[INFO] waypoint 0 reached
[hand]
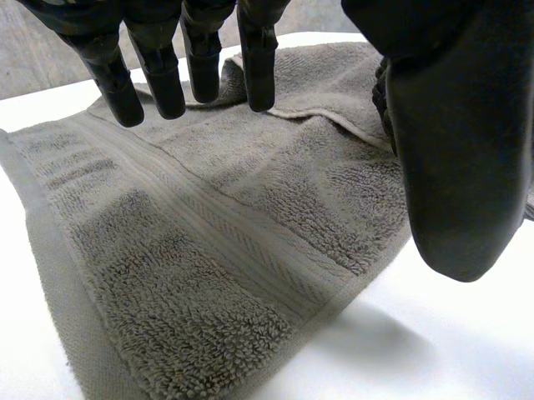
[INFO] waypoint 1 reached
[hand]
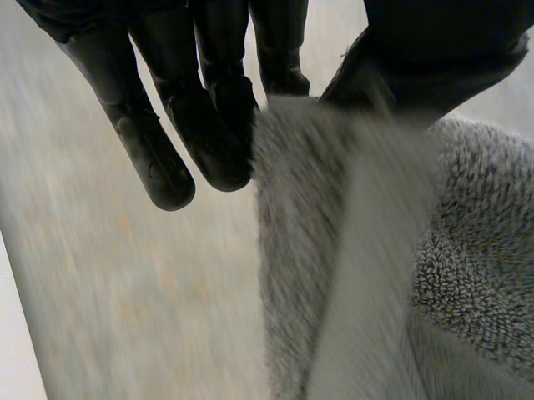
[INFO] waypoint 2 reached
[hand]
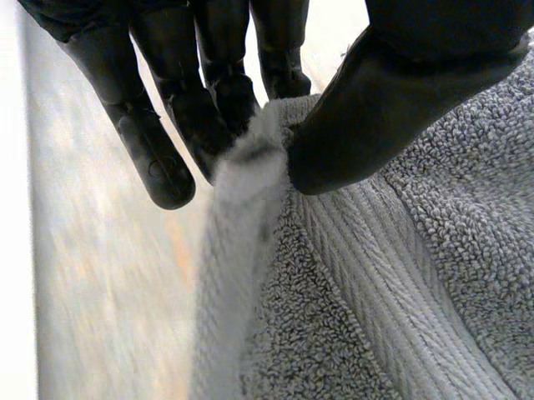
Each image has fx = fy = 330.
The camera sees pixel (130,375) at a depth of 43.1 cm.
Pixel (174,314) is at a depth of 46.1 cm.
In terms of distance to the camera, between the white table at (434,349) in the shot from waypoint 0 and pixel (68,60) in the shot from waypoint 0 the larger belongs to pixel (68,60) in the shot from waypoint 0.
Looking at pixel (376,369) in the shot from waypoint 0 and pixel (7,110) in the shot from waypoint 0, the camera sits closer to pixel (376,369) in the shot from waypoint 0.
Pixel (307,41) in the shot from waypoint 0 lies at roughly 76.5 cm from the camera.
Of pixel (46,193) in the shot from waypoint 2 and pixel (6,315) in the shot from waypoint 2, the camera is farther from pixel (46,193) in the shot from waypoint 2.
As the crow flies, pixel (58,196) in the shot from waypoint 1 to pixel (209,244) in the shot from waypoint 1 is 33.2 cm.
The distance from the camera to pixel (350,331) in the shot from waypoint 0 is 12.4 cm.
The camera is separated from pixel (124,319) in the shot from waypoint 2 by 45.9 cm.
